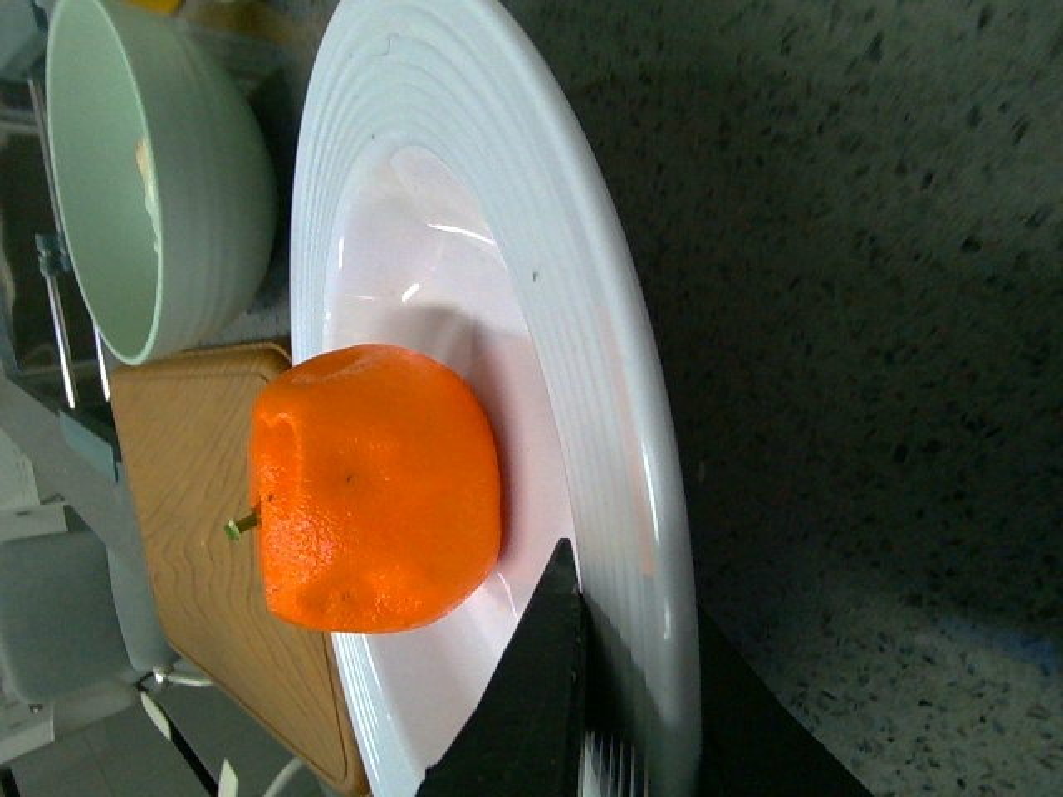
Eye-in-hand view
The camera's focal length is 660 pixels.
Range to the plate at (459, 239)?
~15.0 cm
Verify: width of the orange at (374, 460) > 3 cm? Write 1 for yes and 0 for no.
1
